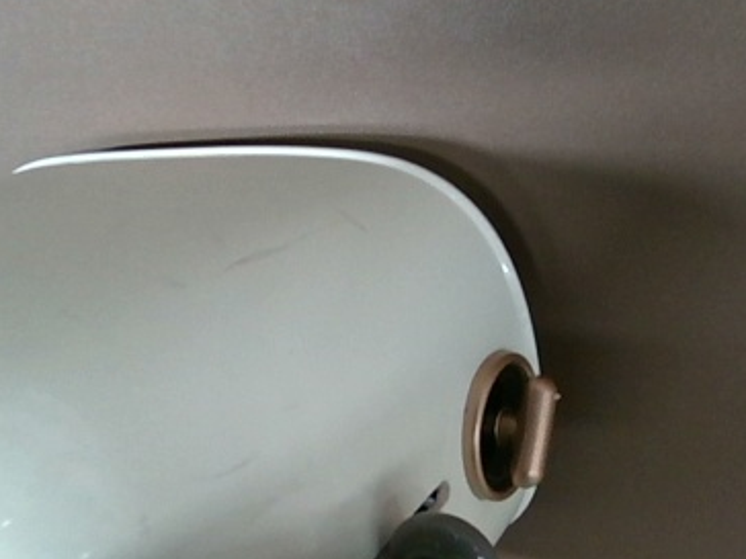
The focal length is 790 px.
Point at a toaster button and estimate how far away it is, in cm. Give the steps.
Position in the image: (535, 433)
Endpoints: (494, 498), (520, 355)
Size in pixels = sqrt((520 - 494)**2 + (498 - 355)**2) = 145 px
Actual size ~ 3.8 cm
Depth = focal length * actual size / size in pixels = 790 * 3.8 / 145 = 20.7 cm
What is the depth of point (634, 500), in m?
0.26
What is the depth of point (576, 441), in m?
0.26
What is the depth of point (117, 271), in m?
0.16
